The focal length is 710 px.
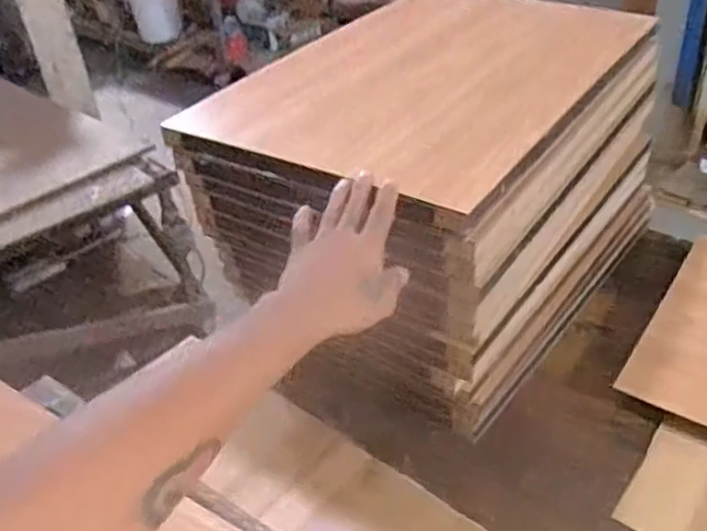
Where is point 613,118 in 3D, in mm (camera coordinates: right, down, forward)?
(319, -180, 850)

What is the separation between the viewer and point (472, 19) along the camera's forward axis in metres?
0.966

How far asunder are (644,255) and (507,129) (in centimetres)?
53.5

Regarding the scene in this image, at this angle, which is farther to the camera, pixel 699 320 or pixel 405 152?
pixel 699 320

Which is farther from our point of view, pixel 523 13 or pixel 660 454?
pixel 523 13

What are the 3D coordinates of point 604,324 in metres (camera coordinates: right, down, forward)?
(0.358, 0.083, 0.987)

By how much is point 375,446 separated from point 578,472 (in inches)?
9.30

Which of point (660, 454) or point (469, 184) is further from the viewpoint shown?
point (660, 454)

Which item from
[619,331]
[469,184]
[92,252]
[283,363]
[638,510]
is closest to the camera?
[283,363]

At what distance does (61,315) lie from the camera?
2.210 m

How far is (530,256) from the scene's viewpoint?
0.766 m

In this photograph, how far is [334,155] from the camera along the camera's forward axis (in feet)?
2.251

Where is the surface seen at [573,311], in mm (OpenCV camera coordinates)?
(315, 65, 990)

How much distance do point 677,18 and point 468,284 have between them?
1.730 meters

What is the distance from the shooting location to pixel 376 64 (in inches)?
33.63

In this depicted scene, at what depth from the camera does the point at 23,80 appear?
248.7cm

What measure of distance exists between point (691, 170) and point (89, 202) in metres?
1.766

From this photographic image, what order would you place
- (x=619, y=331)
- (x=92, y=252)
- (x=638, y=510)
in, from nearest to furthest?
(x=638, y=510)
(x=619, y=331)
(x=92, y=252)

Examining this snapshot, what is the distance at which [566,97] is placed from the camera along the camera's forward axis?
0.745 meters

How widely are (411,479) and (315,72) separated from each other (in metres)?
0.486

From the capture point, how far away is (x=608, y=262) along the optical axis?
105.5 centimetres

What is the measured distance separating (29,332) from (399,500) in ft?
5.519

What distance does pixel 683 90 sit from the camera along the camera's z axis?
2049 millimetres
